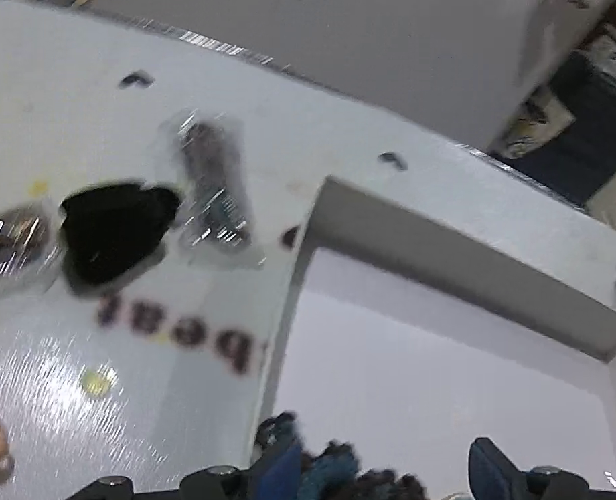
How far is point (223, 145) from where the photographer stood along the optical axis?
38.6cm

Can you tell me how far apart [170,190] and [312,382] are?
153mm

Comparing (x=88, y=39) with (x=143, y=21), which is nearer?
(x=88, y=39)

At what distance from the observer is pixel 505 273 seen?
0.365m

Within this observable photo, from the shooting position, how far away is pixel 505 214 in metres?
0.503

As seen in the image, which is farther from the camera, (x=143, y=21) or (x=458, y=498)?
(x=143, y=21)

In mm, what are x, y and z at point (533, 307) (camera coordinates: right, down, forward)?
(185, 44, 380)

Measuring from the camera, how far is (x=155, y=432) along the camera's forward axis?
230mm

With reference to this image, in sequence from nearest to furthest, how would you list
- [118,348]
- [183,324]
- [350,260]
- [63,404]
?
[63,404] → [118,348] → [183,324] → [350,260]

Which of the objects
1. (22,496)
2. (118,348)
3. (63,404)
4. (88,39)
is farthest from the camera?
(88,39)

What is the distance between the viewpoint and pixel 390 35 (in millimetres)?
1062

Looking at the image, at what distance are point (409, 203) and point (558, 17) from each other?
33.61 inches

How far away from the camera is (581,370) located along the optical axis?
376 millimetres

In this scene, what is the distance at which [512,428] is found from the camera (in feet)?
1.002

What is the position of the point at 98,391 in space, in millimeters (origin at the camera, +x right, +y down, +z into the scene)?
(-110, 68, 233)

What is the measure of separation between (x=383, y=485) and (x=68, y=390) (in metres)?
0.162

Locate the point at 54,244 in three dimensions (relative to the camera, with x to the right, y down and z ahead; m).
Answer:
(-0.157, -0.009, 0.282)

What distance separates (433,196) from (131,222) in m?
0.296

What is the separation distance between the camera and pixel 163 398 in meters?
0.244

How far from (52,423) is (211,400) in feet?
0.285

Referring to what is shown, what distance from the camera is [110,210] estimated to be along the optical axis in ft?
0.848

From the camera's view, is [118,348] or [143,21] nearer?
[118,348]

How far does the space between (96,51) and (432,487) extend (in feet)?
1.566
